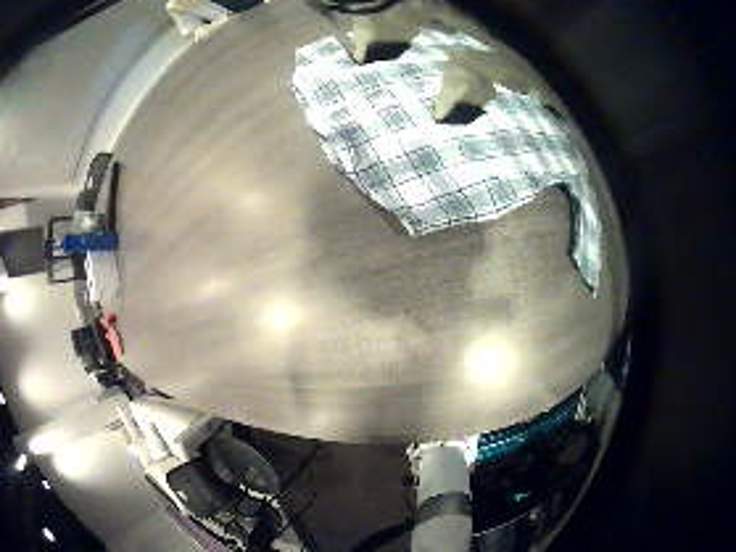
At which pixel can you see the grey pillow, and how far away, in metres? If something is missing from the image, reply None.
None
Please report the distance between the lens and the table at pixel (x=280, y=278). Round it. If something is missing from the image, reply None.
Somewhere near 0.25 m.
